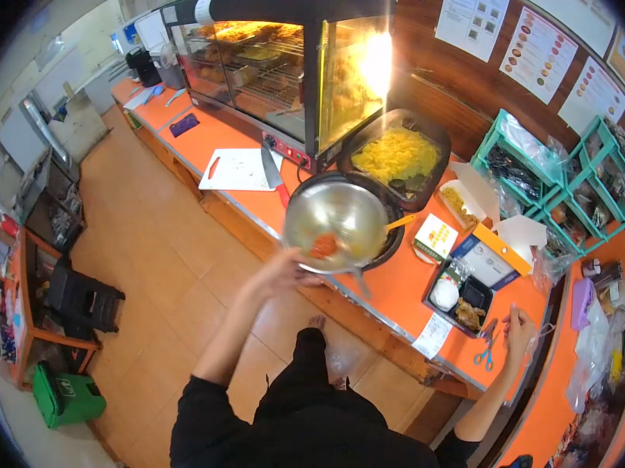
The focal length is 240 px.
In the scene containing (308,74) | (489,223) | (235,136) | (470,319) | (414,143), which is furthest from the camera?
(235,136)

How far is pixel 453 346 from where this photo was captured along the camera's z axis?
1.871 feet

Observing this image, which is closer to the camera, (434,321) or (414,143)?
(434,321)

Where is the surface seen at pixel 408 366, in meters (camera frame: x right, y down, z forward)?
(0.523, 0.726, 1.093)

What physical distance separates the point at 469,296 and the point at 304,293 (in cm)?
86.3

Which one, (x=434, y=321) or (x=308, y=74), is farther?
(x=434, y=321)

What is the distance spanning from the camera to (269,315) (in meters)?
1.328

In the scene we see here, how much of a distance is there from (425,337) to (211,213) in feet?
4.732

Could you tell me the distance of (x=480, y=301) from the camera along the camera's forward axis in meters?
0.620

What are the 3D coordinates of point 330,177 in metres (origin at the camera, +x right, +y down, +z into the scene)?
(0.059, -0.187, 0.776)

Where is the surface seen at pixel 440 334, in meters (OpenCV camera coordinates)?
(0.369, 0.288, 0.578)

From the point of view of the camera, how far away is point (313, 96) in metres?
0.530

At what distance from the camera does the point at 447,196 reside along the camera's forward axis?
2.485ft

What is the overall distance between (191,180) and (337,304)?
3.700ft

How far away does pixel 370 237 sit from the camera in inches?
16.95

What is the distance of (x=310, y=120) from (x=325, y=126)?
5.9 centimetres

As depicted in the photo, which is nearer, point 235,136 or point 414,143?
point 414,143

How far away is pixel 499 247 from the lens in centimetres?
49.4

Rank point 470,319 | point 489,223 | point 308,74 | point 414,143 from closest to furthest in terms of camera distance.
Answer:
point 308,74
point 470,319
point 489,223
point 414,143

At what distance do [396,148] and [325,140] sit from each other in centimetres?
28.6

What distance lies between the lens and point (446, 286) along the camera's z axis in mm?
599

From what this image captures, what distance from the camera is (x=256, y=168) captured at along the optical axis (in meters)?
0.841

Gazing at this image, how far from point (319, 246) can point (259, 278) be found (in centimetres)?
17.6
